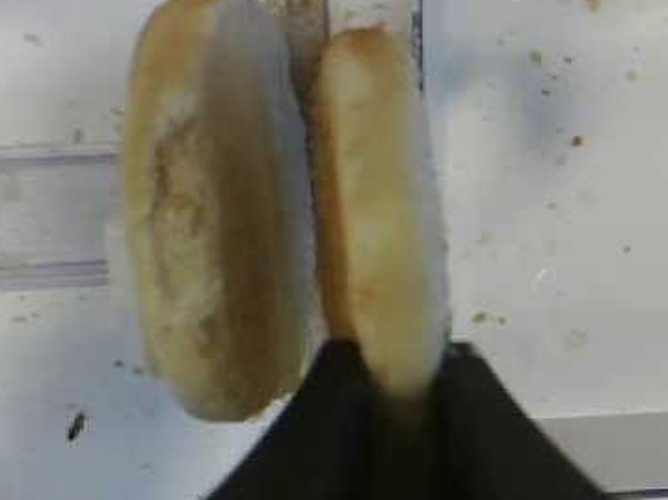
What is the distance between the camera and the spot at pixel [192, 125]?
Roughly 0.146 m.

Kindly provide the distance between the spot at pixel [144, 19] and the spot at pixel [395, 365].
Roughly 0.141 m.

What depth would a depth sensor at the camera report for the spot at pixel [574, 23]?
Roughly 0.218 m.

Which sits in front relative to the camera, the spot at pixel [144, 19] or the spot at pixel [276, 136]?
The spot at pixel [276, 136].

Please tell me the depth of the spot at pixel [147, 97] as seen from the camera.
Roughly 0.148 m.

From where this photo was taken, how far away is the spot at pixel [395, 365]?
Roughly 0.108 m.

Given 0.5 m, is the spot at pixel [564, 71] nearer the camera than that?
Yes.

